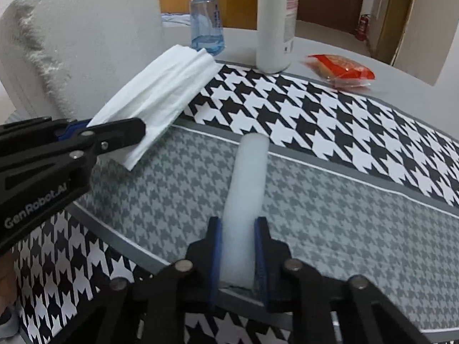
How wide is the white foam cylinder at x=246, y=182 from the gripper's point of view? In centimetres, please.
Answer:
I'd estimate 2.2 cm.
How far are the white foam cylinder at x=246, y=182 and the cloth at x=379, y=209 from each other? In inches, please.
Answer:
About 4.0 in apart.
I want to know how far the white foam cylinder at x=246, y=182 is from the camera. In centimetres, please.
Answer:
Roughly 13.9 cm.
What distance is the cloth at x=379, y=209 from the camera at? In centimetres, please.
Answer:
The camera is 13.4 cm from the cloth at x=379, y=209.
